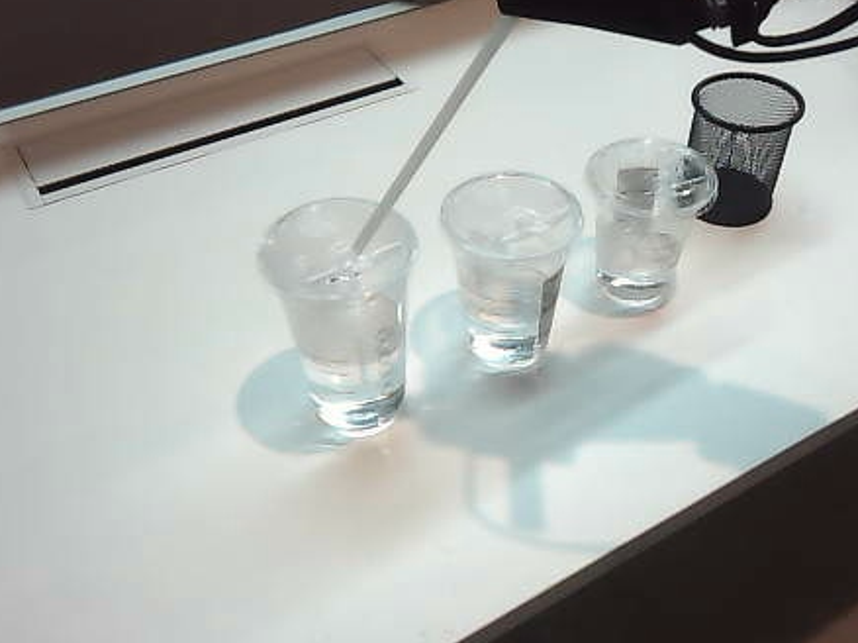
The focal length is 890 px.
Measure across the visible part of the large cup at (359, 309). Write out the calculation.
Physical span: about 15.3 cm
Endpoints: (318, 201), (397, 406)
Apparent span = sqrt((397 - 318)^2 + (406 - 201)^2) = 220 px
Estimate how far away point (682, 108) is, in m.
0.914
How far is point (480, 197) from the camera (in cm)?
61.2
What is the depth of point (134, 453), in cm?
61.4
